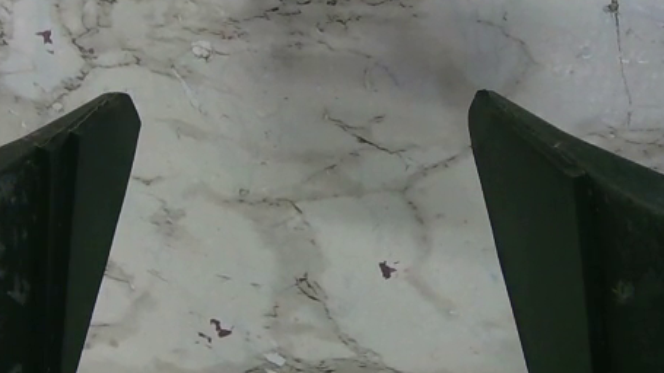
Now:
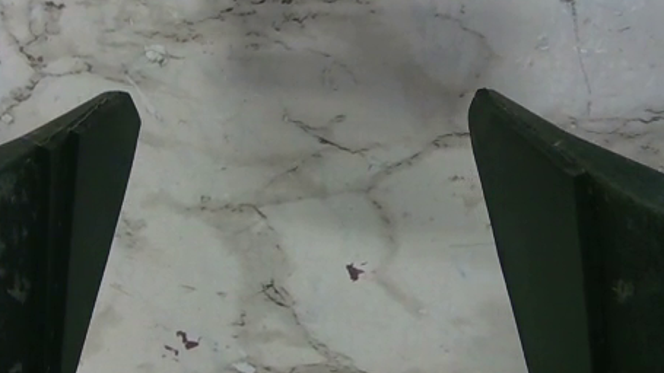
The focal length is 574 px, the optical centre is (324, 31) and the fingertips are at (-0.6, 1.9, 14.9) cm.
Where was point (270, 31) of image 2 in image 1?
[314, 31]
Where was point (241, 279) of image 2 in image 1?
[275, 271]
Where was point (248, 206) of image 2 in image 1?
[285, 200]
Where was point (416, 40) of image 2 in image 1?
[457, 44]
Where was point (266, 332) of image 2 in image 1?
[297, 325]
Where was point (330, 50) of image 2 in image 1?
[372, 51]
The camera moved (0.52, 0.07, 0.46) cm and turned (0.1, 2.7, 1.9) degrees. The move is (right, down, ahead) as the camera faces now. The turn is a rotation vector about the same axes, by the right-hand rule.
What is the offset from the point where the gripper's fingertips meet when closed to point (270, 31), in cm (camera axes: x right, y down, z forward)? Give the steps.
In image 1: (314, 31)
Lens distortion: small
Corrected for the turn = (314, 31) rotated by (-0.1, -2.7, -1.9) degrees = (287, 33)
Shift in x = 287 - 270 = 17 px
Pixels from centre = 287 - 324 = -37 px
Depth = (focal length * move right - pixels from centre * move ahead) / shift = (574 * 0.52 - (-37) * 0.46) / 17 = (298.48 - (-17.02)) / 17 = 315.5 / 17 = 18.6 cm
Right of the camera = (x - centre x) * depth / focal length = (270 - 324) * 18.6 / 574 = -1.7 cm
Down from the camera = (y - centre y) * depth / focal length = (31 - 31) * 18.6 / 574 = 0.0 cm
Offset = (right, down, depth) - fingertips = (-1.7, 0.0, 18.6) - (-0.6, 1.9, 14.9) = (-1.1, -1.9, 3.7) cm
If I closed now, would that point be between the fingertips? no
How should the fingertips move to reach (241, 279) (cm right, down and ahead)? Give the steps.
In image 1: (275, 271)
Lens distortion: small
Corrected for the turn = (275, 271) rotated by (-0.1, -2.7, -1.9) degrees = (256, 275)
Shift in x = 256 - 241 = 15 px
Pixels from centre = 256 - 324 = -68 px
Depth = (focal length * move right - pixels from centre * move ahead) / shift = (574 * 0.52 - (-68) * 0.46) / 15 = (298.48 - (-31.28)) / 15 = 329.76 / 15 = 22.0 cm
Right of the camera = (x - centre x) * depth / focal length = (241 - 324) * 22.0 / 574 = -3.2 cm
Down from the camera = (y - centre y) * depth / focal length = (279 - 31) * 22.0 / 574 = 9.5 cm
Offset = (right, down, depth) - fingertips = (-3.2, 9.5, 22.0) - (-0.6, 1.9, 14.9) = (-2.6, 7.6, 7.1) cm
If I closed now, would that point be between the fingertips? no
